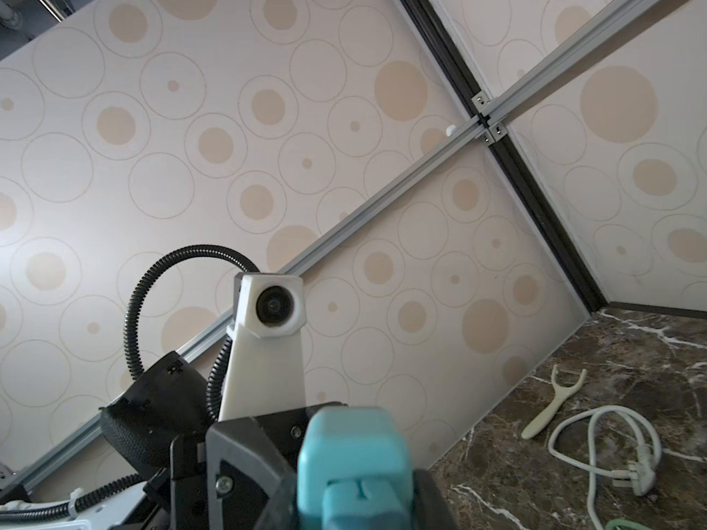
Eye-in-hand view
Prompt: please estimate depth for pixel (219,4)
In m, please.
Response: 0.646 meters.

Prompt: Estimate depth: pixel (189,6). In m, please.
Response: 0.637 meters.

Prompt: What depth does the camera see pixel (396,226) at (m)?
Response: 0.702 meters.

